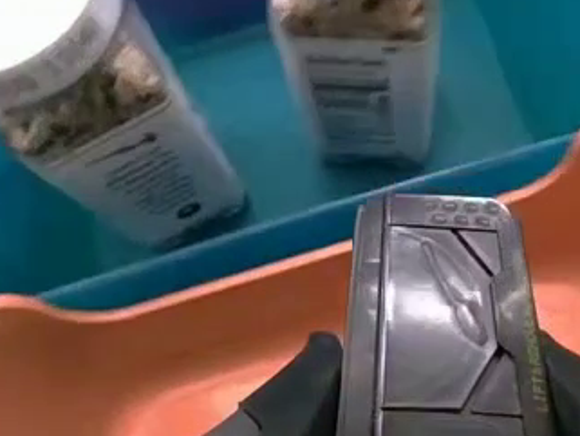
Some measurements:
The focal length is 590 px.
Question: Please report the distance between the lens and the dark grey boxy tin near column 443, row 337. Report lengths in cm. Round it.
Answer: 9

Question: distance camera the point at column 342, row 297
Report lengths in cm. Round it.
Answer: 19

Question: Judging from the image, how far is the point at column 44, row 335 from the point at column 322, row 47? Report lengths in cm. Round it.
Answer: 11

